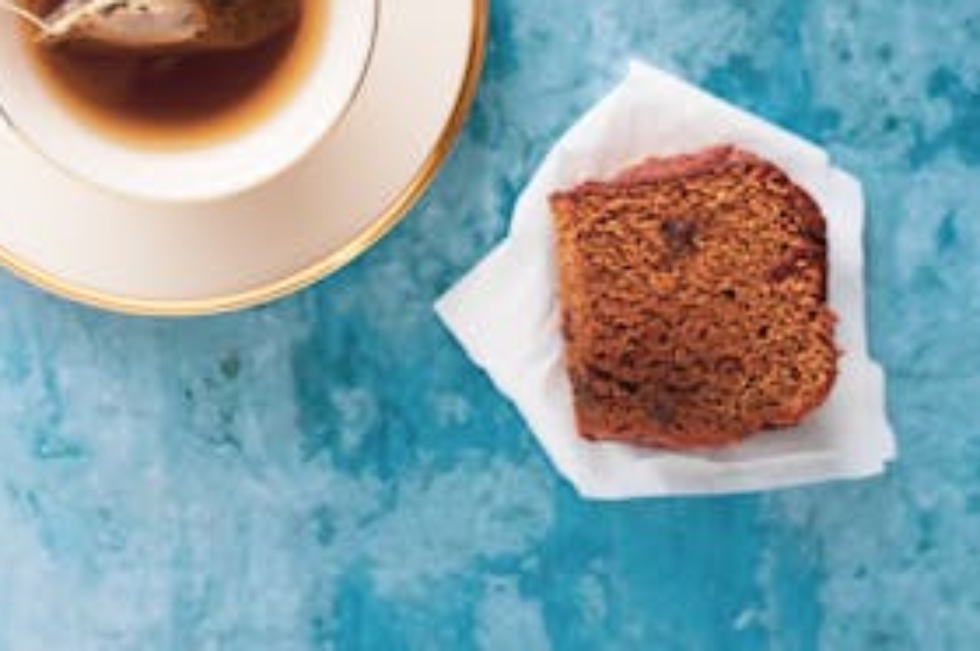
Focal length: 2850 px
- Distance from the tea bag at <180, 1> to the white saucer at <390, 89>? Use metres. Round it. Just the number.
= 0.07
- I'd like to know the distance between point <649, 355> and the slice of banana bread at <694, 299>. Use metres. Round it. Just the number.
= 0.02
- Quick one: depth of point <859, 103>? Use metres. Round it. Just the number.
= 0.76
- Is the white saucer at <390, 89> less than 0.31 m away from where the picture was taken?
= no
